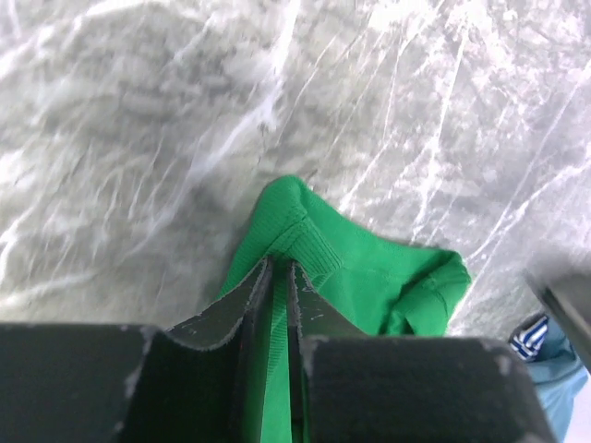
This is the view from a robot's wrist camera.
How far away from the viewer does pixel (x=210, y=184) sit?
Roughly 13.9 cm

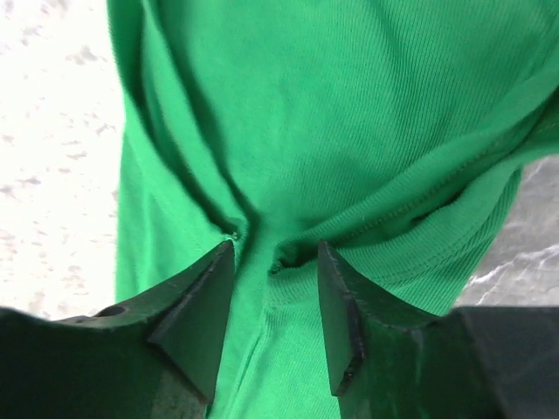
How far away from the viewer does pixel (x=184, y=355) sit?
Roughly 8.3 cm

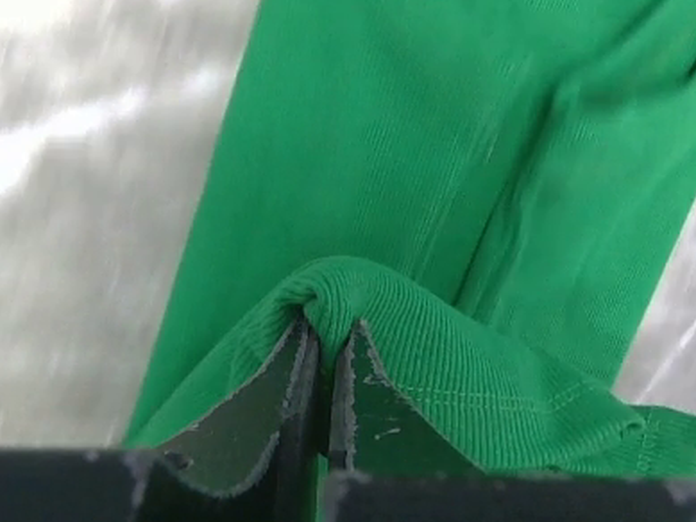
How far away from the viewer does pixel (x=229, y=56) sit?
Roughly 20.8 cm

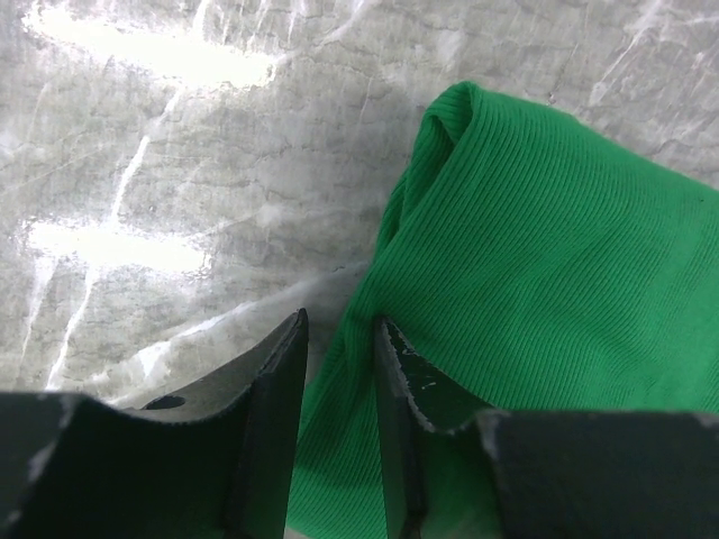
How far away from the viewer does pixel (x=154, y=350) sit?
Roughly 15.0 cm

